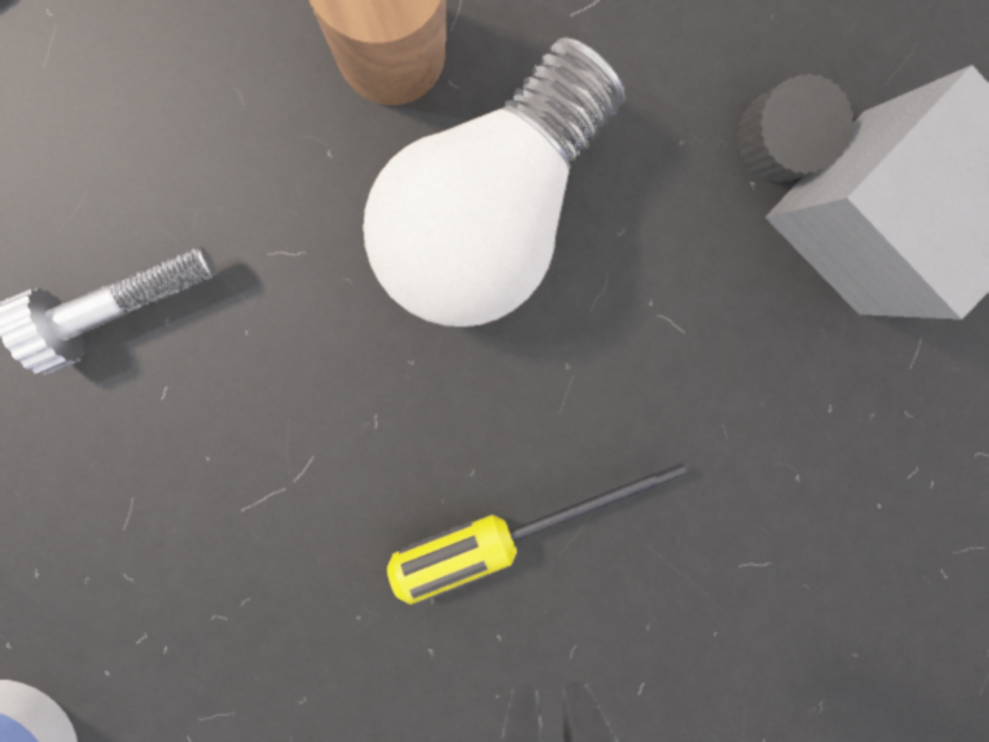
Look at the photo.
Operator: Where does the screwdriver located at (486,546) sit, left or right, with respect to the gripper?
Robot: left
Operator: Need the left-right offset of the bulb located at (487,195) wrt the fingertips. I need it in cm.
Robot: left 1.1 cm
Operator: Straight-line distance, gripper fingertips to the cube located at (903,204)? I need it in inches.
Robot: 6.2 in
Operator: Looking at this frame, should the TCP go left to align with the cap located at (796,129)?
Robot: nope
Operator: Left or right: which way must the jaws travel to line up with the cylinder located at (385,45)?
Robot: left
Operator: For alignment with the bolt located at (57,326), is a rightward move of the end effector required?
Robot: nope
